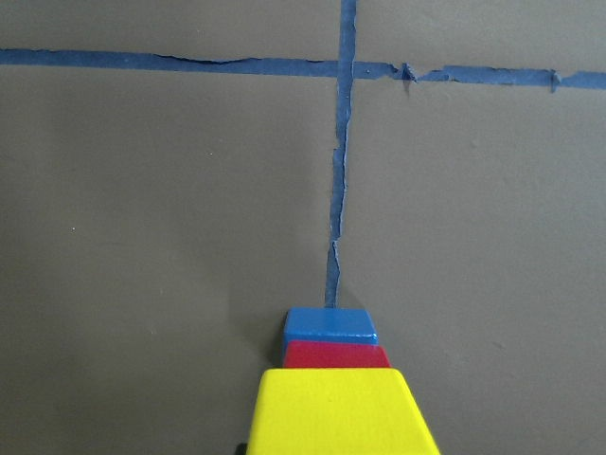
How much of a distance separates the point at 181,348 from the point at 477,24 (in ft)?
0.89

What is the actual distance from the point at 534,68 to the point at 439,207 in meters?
0.10

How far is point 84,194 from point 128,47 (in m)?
0.10

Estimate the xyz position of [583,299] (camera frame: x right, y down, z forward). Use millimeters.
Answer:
(176, 43, 276)

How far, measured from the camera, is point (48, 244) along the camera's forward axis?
282mm

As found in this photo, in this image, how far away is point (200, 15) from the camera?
0.879 ft

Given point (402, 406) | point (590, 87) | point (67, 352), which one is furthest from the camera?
point (67, 352)

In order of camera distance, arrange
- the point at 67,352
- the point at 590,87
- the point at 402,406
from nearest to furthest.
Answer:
the point at 402,406 < the point at 590,87 < the point at 67,352

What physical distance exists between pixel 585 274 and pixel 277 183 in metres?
0.20

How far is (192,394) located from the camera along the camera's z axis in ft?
0.95

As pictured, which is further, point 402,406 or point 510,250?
point 510,250

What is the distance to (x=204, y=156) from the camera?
27.5 centimetres

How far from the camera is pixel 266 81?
0.27m

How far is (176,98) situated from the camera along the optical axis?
0.894 feet

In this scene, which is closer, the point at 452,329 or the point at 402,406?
the point at 402,406

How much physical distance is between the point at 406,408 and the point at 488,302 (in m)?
0.15

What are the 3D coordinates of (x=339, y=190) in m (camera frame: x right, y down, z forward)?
(0.022, -0.025, 0.274)

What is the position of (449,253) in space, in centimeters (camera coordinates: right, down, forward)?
(9.1, 1.5, 27.6)

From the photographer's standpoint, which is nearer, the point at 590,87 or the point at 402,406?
the point at 402,406

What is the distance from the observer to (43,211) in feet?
0.92

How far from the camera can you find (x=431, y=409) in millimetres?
284

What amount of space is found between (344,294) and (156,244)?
123 mm

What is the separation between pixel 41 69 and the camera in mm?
273
